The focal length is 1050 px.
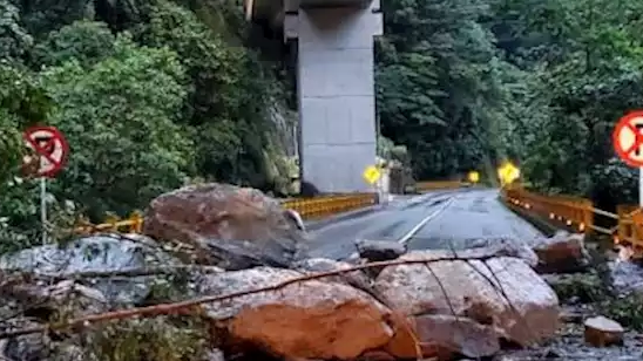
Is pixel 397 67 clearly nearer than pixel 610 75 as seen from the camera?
No

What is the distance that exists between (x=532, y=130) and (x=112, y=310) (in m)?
24.5

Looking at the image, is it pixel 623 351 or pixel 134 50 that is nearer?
pixel 623 351

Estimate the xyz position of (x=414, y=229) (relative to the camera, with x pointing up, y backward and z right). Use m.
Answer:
(-0.89, -19.83, 1.73)

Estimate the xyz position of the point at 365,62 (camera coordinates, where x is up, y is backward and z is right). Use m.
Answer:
(3.39, -30.12, 1.26)

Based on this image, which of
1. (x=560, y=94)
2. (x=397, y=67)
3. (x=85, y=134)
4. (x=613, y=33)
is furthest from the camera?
(x=397, y=67)

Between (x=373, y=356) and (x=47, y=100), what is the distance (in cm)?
377

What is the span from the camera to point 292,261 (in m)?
10.9

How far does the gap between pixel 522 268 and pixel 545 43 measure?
122 ft

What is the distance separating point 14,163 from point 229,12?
1059 inches

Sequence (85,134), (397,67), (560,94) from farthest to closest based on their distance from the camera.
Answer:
(397,67) → (560,94) → (85,134)

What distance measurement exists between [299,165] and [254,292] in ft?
87.3

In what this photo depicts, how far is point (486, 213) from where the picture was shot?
962 inches

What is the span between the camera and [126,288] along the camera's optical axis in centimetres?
786

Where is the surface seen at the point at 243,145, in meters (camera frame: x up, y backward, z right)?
(1.01, -30.33, -2.26)

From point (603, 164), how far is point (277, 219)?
9.48 meters

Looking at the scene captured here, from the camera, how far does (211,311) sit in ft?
23.9

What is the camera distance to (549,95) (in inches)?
896

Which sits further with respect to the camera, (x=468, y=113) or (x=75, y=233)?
(x=468, y=113)

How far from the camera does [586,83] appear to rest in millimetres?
19413

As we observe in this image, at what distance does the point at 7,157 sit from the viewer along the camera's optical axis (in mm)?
6894

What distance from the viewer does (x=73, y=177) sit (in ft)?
56.2

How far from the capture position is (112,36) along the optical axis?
73.8 feet
